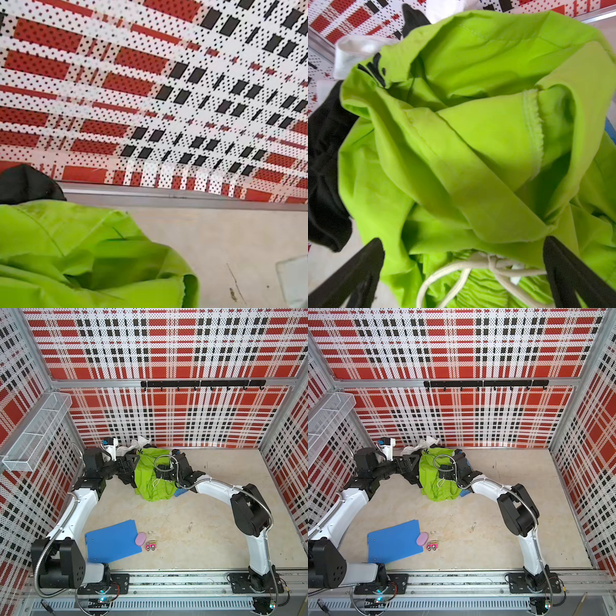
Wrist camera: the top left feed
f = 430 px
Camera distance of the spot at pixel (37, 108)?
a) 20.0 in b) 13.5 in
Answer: a)
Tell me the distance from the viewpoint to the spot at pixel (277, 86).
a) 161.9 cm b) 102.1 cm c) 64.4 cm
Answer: c)
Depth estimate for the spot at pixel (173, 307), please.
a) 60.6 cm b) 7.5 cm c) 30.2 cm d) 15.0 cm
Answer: c)
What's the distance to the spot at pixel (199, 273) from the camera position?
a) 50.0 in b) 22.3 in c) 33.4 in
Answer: b)
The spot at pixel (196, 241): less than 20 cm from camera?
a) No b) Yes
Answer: a)
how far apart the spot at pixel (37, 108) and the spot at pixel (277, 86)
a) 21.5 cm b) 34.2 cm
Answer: b)
